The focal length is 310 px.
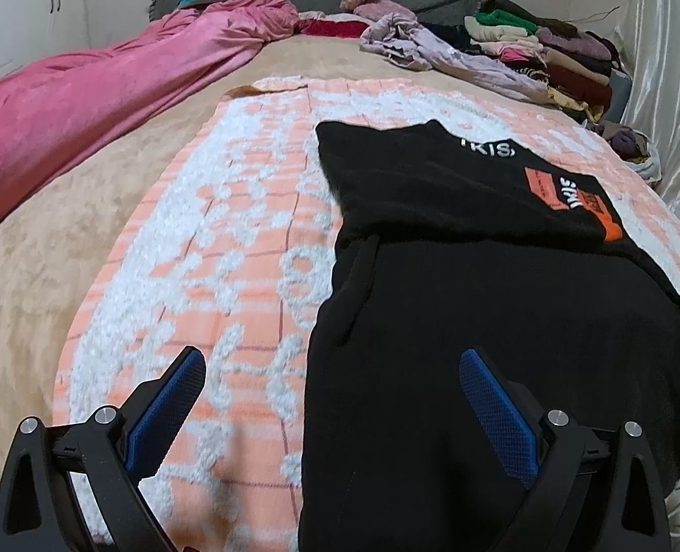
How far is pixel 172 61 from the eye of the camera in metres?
0.47

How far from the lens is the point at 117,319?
169 millimetres

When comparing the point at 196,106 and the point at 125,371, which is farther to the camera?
the point at 196,106

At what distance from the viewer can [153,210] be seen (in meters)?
0.25

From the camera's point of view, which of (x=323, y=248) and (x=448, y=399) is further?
(x=323, y=248)

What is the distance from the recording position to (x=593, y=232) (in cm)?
25.0

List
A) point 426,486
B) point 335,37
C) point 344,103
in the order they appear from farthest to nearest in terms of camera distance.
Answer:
point 335,37 → point 344,103 → point 426,486

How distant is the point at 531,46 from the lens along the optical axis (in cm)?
115.7

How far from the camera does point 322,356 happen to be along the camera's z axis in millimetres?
153

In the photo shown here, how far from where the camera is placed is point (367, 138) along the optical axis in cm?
29.4

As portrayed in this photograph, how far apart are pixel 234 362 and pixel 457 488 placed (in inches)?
5.44

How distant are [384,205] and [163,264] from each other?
0.17 metres

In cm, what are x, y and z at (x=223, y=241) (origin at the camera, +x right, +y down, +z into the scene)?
(-9.0, -2.7, 22.9)

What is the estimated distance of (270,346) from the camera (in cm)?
17.3

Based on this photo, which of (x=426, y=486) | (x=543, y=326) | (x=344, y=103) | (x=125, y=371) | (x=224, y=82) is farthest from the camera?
(x=224, y=82)

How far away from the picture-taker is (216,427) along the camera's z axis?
0.464 ft

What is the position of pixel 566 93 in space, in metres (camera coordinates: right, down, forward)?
(1.357, -1.060, 1.256)

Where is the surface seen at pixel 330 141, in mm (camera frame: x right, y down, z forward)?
(-9, -135, 296)

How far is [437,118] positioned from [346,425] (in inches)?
19.08

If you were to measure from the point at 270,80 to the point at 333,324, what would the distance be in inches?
21.78

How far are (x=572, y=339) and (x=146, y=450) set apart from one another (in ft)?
0.79

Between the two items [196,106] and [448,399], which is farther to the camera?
[196,106]

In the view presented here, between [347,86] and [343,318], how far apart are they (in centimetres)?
54.8
